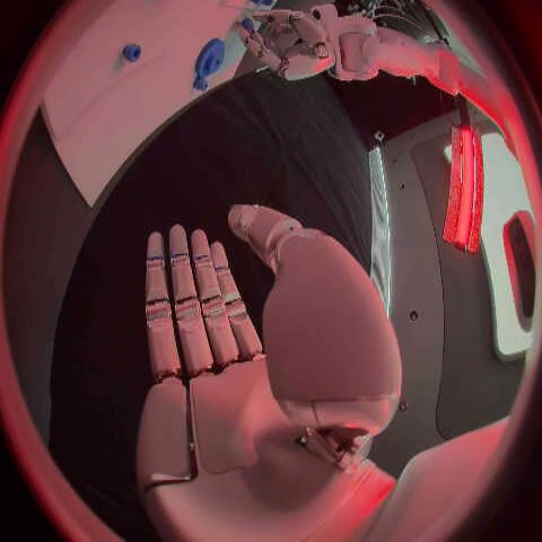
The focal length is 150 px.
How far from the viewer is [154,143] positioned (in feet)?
0.549

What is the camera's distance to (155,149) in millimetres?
170

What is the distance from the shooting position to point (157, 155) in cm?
17.4
